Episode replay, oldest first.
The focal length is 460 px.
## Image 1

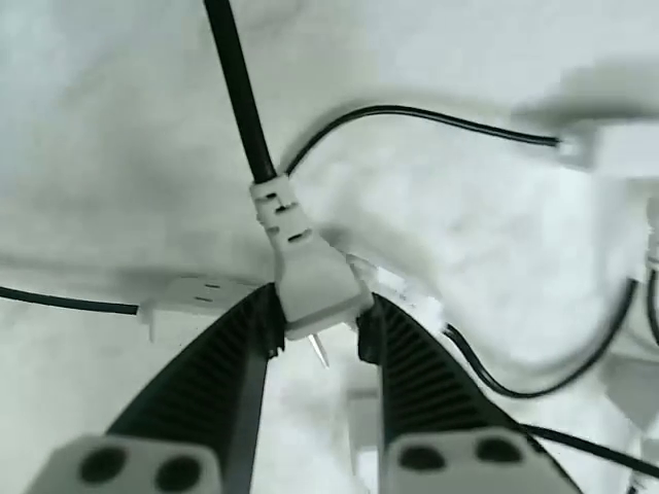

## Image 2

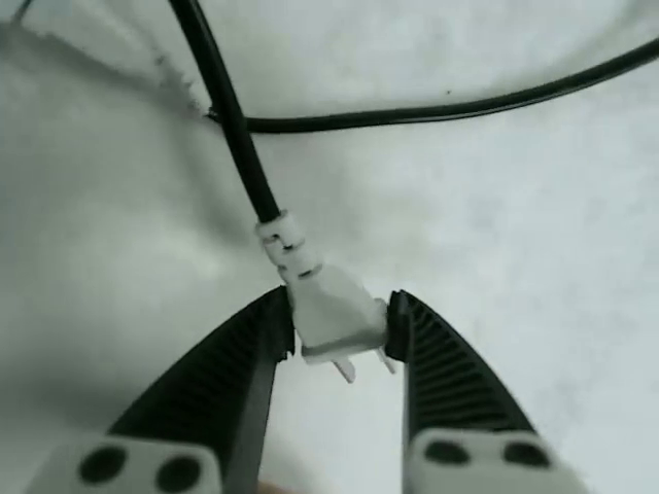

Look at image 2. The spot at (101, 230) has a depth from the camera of 13.7 centimeters.
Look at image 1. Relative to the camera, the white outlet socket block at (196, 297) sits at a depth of 19.0 centimeters.
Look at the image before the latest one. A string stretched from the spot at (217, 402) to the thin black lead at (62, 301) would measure 13.7 centimeters.
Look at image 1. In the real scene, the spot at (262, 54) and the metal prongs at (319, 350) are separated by 12.2 centimeters, point to point.
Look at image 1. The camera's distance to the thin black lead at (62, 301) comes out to 19.2 centimeters.
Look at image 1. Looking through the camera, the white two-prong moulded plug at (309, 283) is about 12.5 centimeters away.
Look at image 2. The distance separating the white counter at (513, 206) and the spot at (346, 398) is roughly 8.4 centimeters.
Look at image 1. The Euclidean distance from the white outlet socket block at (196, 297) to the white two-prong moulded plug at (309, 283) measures 8.3 centimeters.
